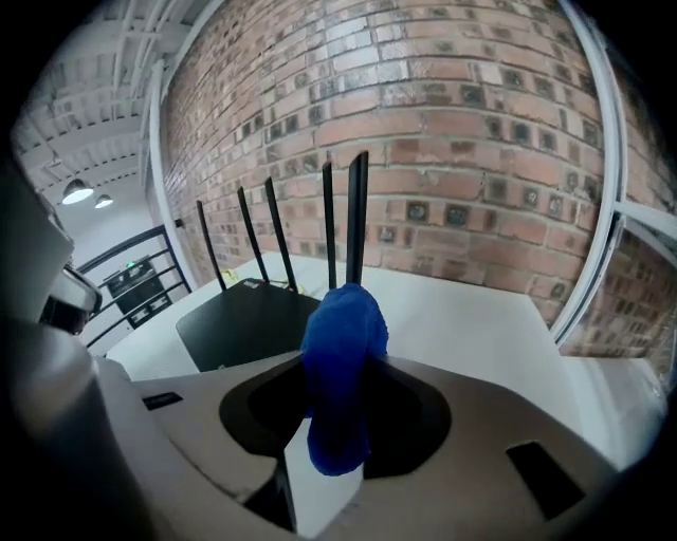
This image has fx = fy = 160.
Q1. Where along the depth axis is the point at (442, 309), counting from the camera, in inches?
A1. Close to 10.1 in.

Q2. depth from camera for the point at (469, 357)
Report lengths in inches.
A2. That's 6.6 in.

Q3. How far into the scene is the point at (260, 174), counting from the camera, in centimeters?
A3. I'd say 46.0 cm.

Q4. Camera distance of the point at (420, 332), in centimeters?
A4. It's roughly 22.1 cm from the lens.

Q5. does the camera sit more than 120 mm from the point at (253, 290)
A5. Yes

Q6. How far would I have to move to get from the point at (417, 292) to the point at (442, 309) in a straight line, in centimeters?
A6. About 6.4 cm apart.

